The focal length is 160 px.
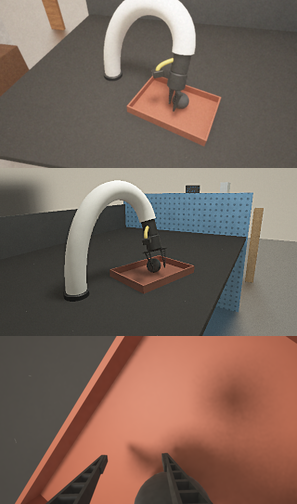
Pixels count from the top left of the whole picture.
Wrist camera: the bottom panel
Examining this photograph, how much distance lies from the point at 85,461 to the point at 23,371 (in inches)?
5.27

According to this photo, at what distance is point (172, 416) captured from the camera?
15.9 cm

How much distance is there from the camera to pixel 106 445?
181mm

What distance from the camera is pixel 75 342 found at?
176 millimetres

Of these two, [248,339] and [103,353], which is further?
[103,353]

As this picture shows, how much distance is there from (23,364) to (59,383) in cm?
5.6

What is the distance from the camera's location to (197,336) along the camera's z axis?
144mm

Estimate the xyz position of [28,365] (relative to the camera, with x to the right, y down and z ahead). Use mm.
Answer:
(-146, -66, 195)

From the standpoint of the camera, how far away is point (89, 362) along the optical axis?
0.576 ft

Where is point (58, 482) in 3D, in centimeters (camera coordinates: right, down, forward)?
(-11.4, 7.9, 20.4)

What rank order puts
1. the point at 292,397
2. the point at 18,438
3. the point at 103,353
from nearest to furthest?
1. the point at 292,397
2. the point at 103,353
3. the point at 18,438

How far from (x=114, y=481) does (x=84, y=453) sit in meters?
0.048

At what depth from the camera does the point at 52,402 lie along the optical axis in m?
0.194

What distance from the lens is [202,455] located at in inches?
6.21

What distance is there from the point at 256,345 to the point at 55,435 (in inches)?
9.10

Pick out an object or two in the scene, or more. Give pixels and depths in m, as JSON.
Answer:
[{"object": "tray", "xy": [185, 416], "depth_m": 0.156}]

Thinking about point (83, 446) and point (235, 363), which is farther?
point (83, 446)

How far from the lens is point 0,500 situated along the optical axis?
238mm
